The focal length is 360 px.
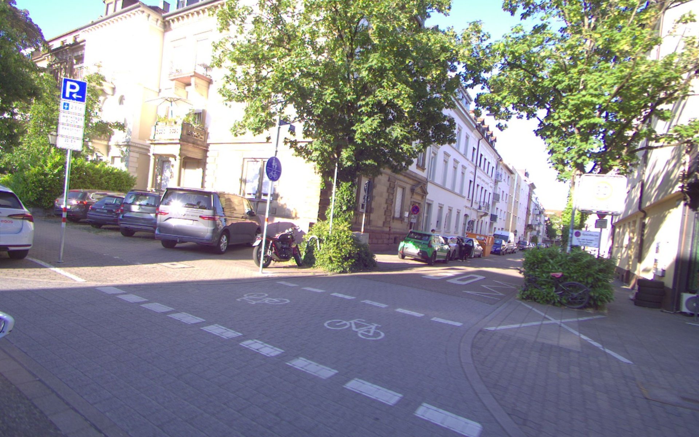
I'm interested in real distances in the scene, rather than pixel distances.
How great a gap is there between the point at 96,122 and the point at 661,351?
87.0ft

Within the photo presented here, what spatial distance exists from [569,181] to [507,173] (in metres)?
49.1

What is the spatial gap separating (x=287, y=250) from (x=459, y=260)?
588 inches

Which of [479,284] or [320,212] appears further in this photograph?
[320,212]

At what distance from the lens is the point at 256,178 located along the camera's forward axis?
17567 millimetres

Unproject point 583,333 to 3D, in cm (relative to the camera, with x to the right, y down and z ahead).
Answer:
(412, 178, 637)

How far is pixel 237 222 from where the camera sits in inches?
474

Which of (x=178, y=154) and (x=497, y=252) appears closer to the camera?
(x=178, y=154)

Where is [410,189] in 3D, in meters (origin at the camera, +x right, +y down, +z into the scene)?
(3.90, -2.49, 23.69)

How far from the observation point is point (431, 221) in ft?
92.2

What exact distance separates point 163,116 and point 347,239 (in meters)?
19.4

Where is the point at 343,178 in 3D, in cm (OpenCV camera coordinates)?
(-25, -160, 1204)

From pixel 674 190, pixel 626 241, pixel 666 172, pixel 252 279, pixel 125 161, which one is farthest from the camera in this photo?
pixel 125 161

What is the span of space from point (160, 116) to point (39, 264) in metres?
17.2

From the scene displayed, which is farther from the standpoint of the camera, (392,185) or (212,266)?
(392,185)

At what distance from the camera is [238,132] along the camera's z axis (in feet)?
37.0

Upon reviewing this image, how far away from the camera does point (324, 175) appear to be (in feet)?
40.0

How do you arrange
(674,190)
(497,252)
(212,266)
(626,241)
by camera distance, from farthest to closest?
(497,252) → (626,241) → (674,190) → (212,266)

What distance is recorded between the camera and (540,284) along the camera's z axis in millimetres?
9289

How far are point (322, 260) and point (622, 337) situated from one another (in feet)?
24.2

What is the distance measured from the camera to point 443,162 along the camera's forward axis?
96.8 ft

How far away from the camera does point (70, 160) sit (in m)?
17.2

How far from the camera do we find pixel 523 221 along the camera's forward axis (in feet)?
258
